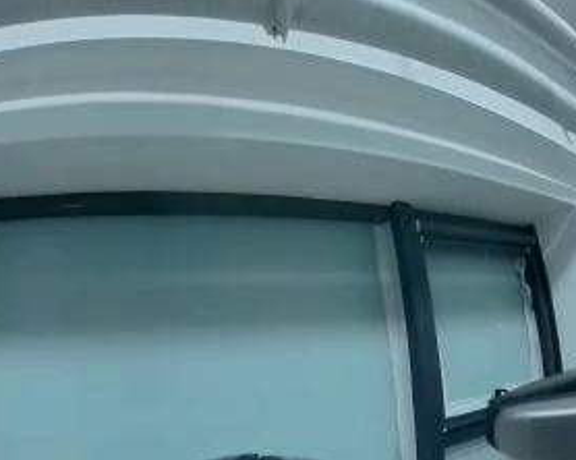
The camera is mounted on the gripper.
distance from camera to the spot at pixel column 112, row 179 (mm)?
899 mm
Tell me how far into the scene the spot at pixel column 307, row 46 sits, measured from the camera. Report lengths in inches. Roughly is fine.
33 in
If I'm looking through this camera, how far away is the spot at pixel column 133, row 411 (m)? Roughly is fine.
0.75 m
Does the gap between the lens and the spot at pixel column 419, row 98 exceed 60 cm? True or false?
true
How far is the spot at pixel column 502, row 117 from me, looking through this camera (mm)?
1076 mm
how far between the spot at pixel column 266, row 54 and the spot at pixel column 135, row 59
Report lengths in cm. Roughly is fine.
35 cm
